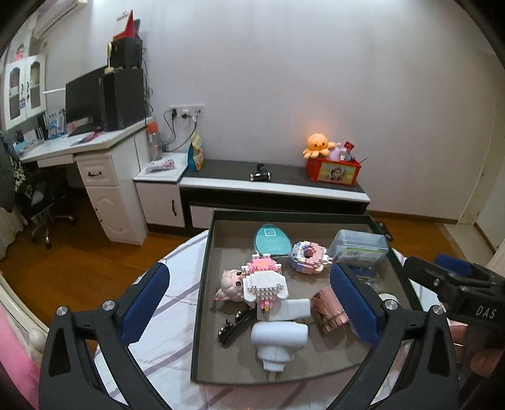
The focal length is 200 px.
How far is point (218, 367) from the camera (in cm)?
15.5
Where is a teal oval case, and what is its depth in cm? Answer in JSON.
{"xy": [270, 239], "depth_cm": 27.3}
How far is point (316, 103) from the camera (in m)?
1.10
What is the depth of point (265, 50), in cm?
90.6
